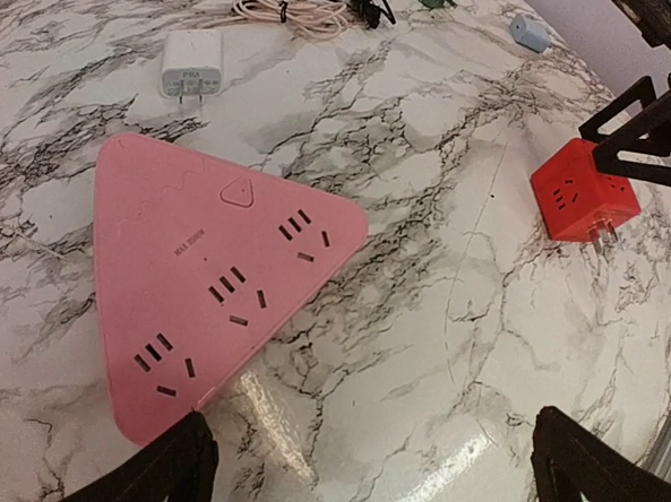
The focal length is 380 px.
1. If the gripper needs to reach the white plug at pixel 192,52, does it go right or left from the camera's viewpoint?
left
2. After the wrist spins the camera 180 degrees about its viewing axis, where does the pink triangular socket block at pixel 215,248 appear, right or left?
right
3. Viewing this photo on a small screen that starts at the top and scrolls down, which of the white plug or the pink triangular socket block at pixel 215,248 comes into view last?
the pink triangular socket block
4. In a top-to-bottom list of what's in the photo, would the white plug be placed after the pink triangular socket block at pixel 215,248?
no
